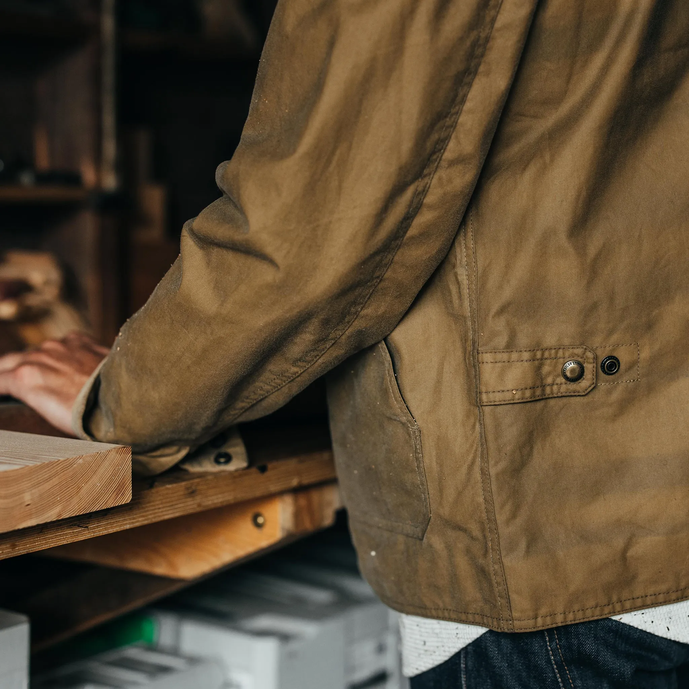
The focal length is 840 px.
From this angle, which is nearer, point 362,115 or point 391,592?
point 362,115

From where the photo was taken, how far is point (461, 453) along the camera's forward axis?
2.40ft

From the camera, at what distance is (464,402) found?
73 centimetres

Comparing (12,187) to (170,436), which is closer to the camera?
(170,436)

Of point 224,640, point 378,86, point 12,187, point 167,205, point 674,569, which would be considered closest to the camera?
point 378,86

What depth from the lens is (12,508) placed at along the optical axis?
2.05 ft

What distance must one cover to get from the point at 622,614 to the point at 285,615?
501 mm

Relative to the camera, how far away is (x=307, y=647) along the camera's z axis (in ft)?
3.47

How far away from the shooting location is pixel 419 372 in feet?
2.44

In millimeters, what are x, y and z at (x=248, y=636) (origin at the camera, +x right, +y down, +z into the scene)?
(-118, 358, 1033)

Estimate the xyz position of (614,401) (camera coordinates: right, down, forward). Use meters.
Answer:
(0.24, 0.05, 0.74)

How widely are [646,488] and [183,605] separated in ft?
2.27

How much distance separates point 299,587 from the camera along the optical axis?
4.10 feet

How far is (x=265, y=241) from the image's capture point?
65 cm

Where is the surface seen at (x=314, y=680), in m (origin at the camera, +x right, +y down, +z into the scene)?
(-0.04, 0.42, 1.06)

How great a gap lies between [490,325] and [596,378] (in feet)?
0.36

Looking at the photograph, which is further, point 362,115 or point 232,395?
point 232,395

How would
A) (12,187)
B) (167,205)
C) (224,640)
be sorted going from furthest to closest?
(167,205) → (12,187) → (224,640)

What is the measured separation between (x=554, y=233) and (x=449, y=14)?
209 millimetres

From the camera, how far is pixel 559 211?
2.31ft

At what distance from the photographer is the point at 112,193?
7.00 ft

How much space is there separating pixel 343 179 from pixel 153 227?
1.89 m

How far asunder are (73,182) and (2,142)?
1.10 ft
